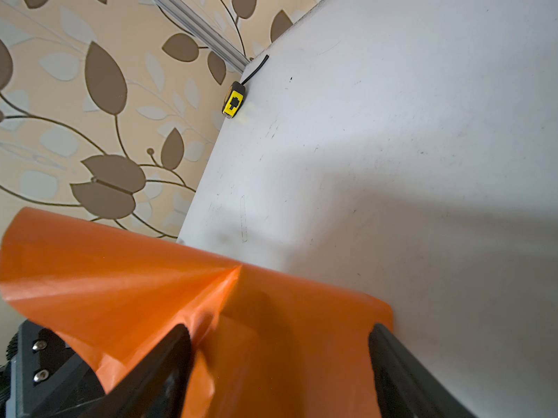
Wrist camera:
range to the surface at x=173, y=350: 81 mm.
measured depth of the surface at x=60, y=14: 507 mm.
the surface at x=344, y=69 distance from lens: 300 mm.
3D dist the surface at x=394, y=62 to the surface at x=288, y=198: 176 mm.
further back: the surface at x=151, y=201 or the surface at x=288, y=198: The surface at x=151, y=201.
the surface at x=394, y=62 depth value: 239 mm.
